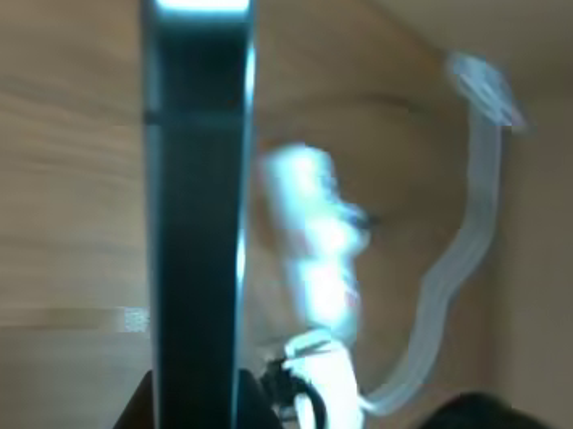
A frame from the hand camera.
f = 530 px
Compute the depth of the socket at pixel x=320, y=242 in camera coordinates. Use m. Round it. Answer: 0.49
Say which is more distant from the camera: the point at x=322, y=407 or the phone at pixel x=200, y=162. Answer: point at x=322, y=407
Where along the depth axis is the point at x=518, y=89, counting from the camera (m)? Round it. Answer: 0.97
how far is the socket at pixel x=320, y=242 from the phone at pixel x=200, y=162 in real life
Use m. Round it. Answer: 0.45
